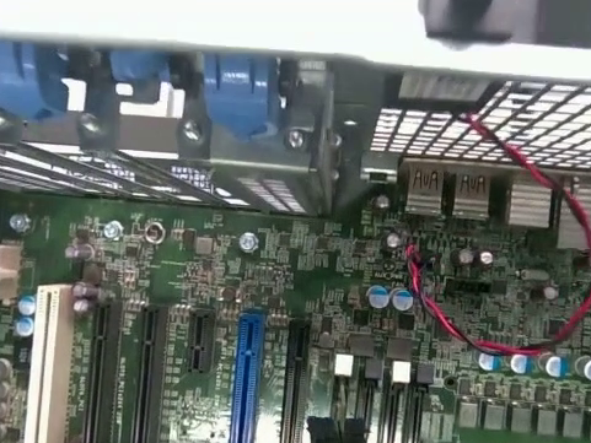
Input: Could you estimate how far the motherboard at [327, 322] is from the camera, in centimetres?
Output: Approximately 20.0 cm.
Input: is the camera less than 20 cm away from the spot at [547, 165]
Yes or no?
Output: yes
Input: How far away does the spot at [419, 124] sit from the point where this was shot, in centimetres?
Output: About 13.1 cm from the camera.
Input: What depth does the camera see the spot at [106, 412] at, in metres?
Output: Its depth is about 0.205 m.
